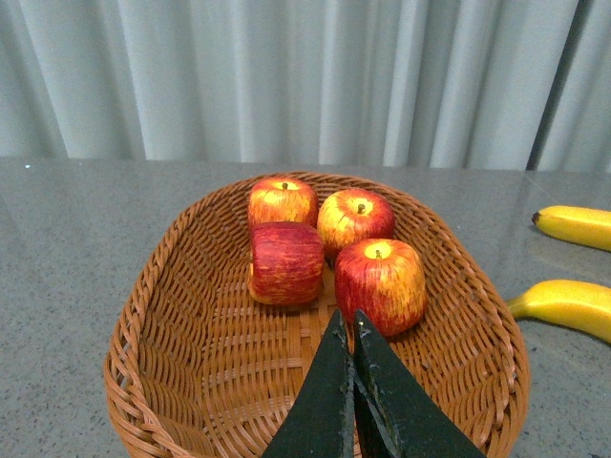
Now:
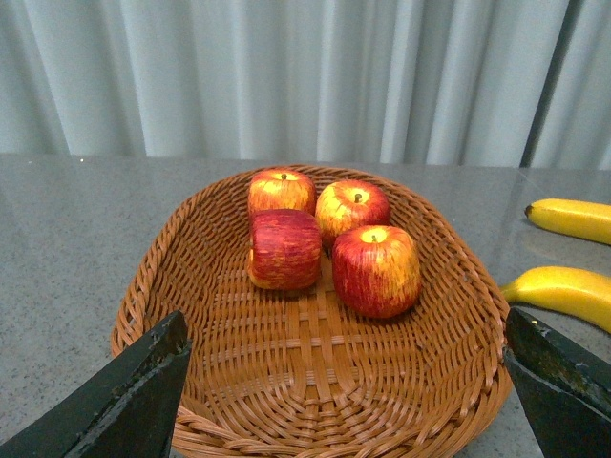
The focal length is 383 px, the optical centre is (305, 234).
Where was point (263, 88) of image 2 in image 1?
[264, 90]
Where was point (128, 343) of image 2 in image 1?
[121, 372]
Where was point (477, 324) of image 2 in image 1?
[486, 348]
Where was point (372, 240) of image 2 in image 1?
[376, 256]
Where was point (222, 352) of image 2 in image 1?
[221, 373]
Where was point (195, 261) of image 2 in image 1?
[193, 275]
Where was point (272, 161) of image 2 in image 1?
[273, 164]
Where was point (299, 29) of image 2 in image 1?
[300, 29]
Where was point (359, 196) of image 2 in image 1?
[362, 206]
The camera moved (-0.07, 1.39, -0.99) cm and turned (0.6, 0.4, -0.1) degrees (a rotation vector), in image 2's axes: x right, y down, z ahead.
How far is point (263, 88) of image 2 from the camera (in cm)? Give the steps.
In image 1: (264, 90)
Lens distortion: small
Without the rotation = (264, 90) rotated by (-0.6, -0.4, 0.1) degrees = (262, 94)
Disparity in y = 94 - 88 = 6 px, too small to triangulate
Estimated depth ≈ 61.2 cm
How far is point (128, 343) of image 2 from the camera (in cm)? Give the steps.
In image 1: (121, 372)
Lens distortion: small
Without the rotation = (121, 372) rotated by (-0.6, -0.4, 0.1) degrees = (117, 377)
Disparity in y = 377 - 343 = 34 px
Pixels from centre = 377 - 234 = 143 px
Depth = (focal length · move down - pixels from centre · move ahead) / disparity = (383 · 1.39 - 143 · (-0.99)) / 34 = (532.37 - (-141.57)) / 34 = 673.94 / 34 = 19.8 cm
